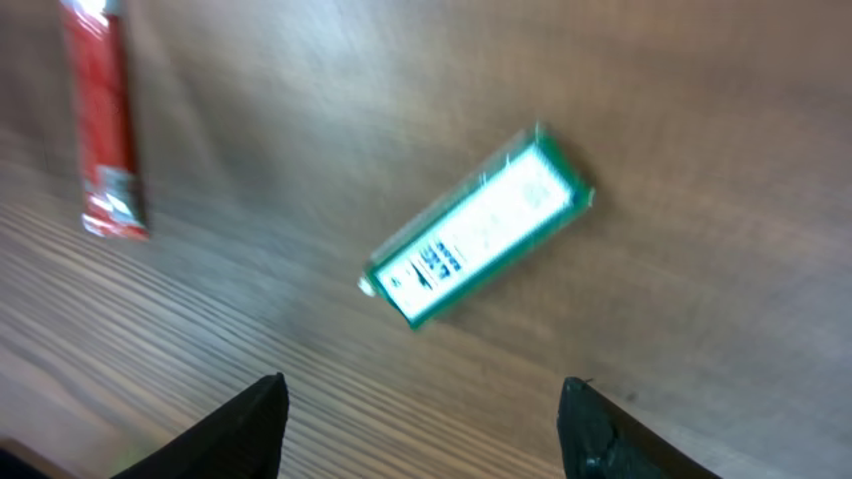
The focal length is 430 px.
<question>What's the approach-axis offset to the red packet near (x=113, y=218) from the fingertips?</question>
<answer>Around 15.8 cm to go.</answer>
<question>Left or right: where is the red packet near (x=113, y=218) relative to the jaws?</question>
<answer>Should be left.</answer>
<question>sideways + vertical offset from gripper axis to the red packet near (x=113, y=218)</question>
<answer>Move 18.0 cm to the left and 2.2 cm down.</answer>
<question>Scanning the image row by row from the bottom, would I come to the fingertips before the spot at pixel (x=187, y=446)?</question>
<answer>No.</answer>
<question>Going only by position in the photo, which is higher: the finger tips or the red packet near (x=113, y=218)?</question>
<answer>The red packet near (x=113, y=218) is higher in the photo.</answer>
